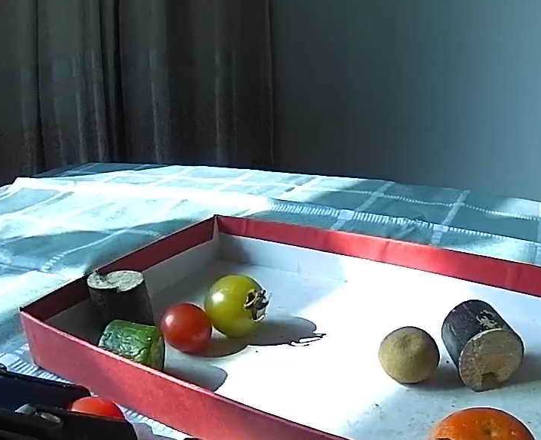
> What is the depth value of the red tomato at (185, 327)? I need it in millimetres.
292 millimetres
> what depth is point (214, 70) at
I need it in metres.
1.325 metres
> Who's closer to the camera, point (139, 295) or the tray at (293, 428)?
the tray at (293, 428)
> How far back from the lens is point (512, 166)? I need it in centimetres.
107.1 centimetres
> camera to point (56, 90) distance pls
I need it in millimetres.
994 millimetres
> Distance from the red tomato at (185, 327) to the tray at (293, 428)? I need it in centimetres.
11.6 centimetres
